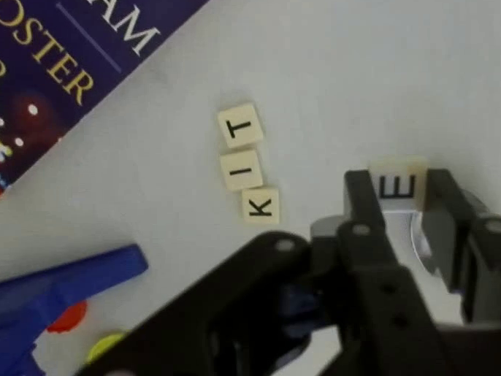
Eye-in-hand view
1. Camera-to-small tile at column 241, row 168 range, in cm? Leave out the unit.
26.1
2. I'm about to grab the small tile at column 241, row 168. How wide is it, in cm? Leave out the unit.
1.8
